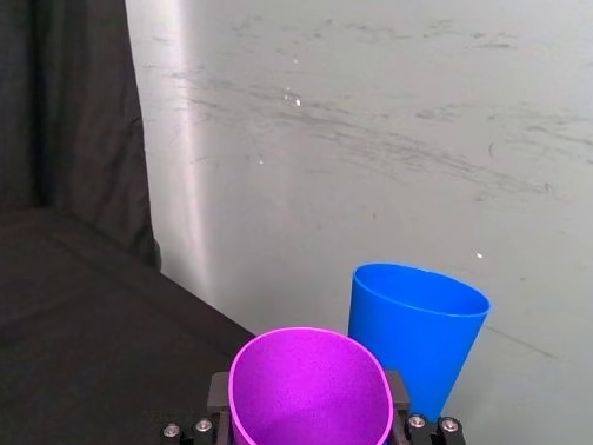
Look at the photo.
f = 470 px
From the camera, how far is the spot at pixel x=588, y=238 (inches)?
19.1 in.
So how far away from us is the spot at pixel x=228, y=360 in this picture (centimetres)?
43.7 cm.
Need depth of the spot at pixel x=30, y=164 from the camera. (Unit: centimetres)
74.3 cm.
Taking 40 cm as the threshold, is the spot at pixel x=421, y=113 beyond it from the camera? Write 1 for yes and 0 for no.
1
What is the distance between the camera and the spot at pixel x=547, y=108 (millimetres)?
483 mm.
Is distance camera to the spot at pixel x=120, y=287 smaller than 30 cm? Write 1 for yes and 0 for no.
0
